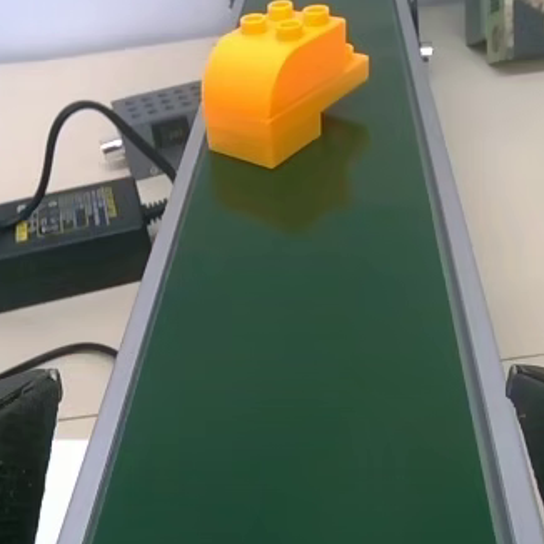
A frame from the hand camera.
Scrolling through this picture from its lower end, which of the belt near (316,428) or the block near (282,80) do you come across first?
The belt.

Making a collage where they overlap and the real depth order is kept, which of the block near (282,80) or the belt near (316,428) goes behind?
The block.

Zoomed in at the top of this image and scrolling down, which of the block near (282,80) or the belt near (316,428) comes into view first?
The block.

